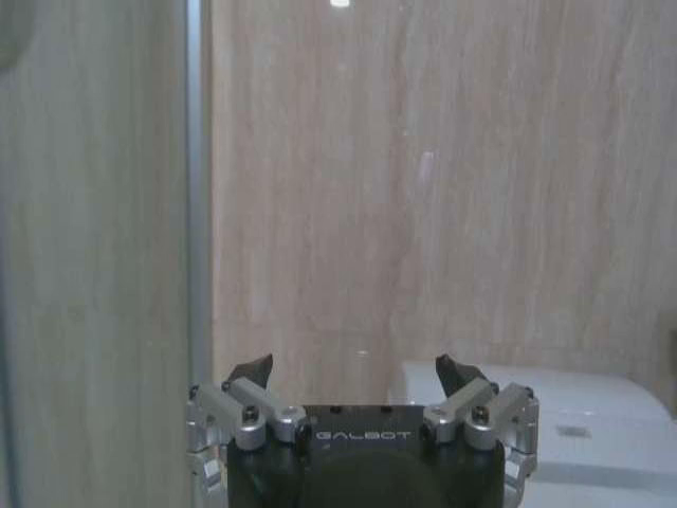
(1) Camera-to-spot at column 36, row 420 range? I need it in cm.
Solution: 67.9
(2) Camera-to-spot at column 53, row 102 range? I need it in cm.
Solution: 61.9
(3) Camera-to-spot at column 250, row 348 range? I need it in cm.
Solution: 65.7
